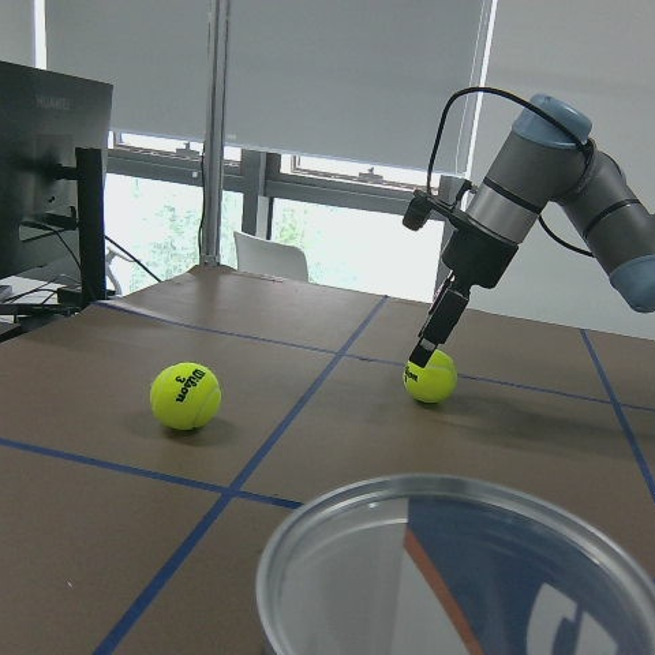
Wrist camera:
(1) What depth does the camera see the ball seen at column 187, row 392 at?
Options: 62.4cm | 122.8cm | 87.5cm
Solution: 62.4cm
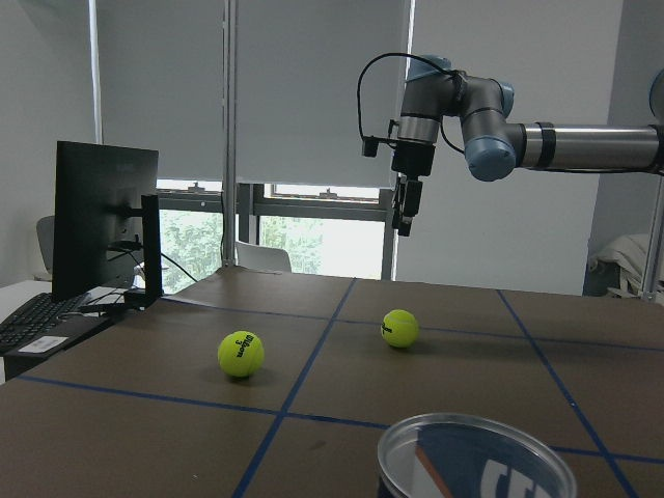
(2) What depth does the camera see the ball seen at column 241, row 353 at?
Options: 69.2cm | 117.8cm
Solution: 69.2cm
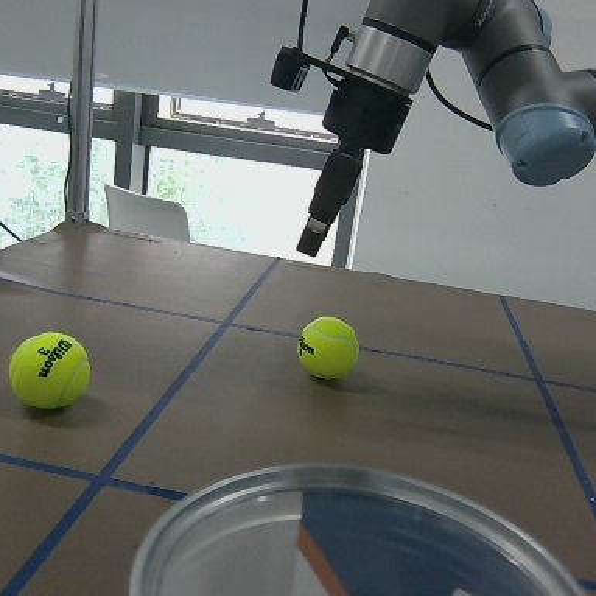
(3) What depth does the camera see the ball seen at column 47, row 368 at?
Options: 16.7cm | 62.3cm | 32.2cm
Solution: 62.3cm
